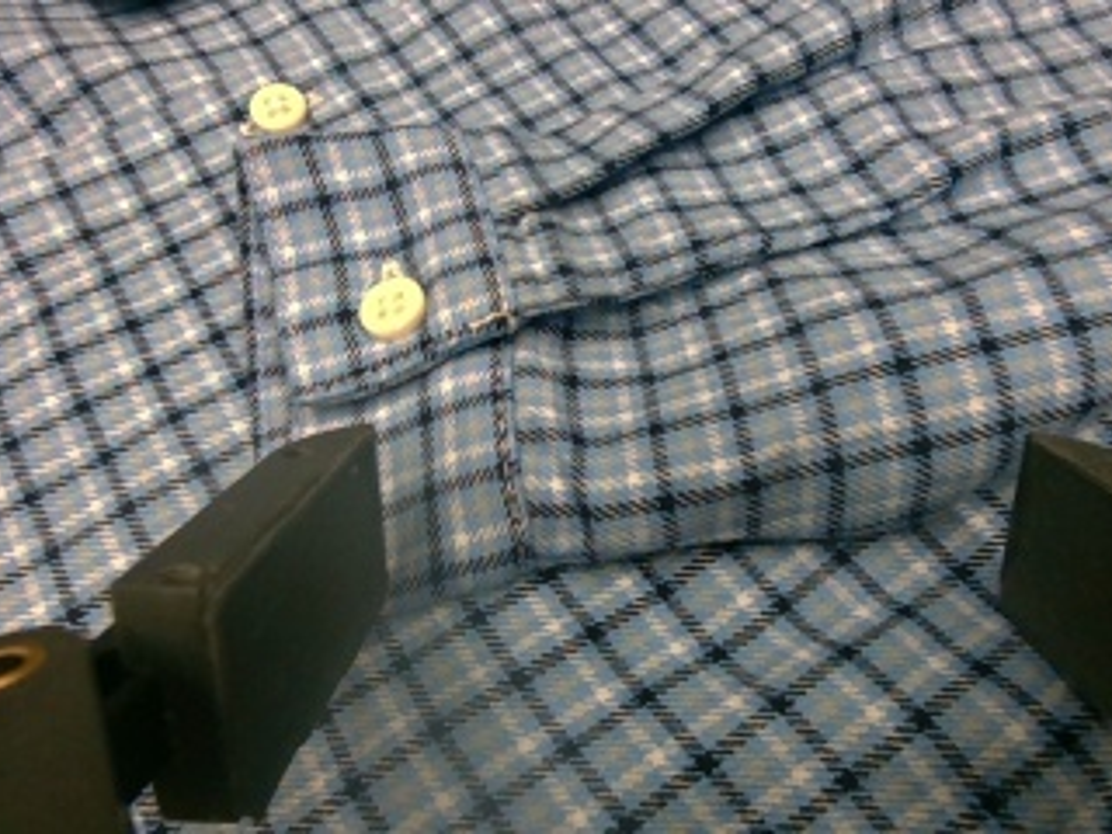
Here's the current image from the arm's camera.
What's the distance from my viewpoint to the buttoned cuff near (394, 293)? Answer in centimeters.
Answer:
11.2 cm
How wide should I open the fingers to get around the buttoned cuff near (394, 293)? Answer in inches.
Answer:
1.3 in
